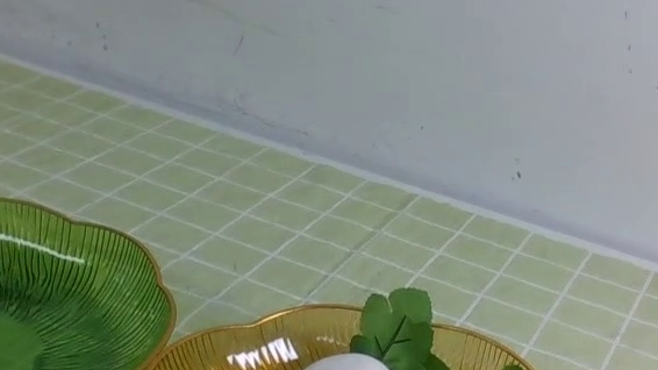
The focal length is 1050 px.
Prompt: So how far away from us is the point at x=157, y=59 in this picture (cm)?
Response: 98.9 centimetres

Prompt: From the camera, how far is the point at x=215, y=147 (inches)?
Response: 36.1 inches

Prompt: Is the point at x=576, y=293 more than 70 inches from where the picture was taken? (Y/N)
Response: N

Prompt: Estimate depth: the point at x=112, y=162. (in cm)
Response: 86.7 centimetres

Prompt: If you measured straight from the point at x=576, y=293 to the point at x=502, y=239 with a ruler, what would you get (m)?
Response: 0.085 metres

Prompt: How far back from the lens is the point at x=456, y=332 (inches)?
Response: 24.0 inches

